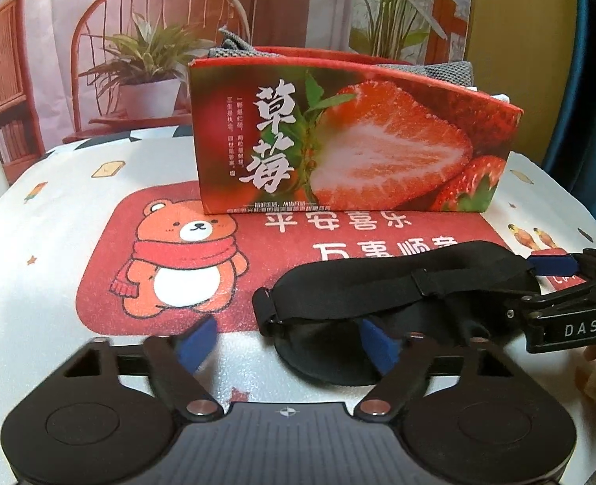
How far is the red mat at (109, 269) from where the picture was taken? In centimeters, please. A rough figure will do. It's about 18 cm away.
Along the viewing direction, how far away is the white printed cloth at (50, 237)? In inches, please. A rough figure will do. Close to 8 in.
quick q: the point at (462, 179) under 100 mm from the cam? nope
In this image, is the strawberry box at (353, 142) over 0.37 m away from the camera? nope
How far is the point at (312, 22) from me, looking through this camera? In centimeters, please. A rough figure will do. Roughly 47 cm.
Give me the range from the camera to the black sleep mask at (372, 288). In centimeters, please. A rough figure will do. 16 cm or so.
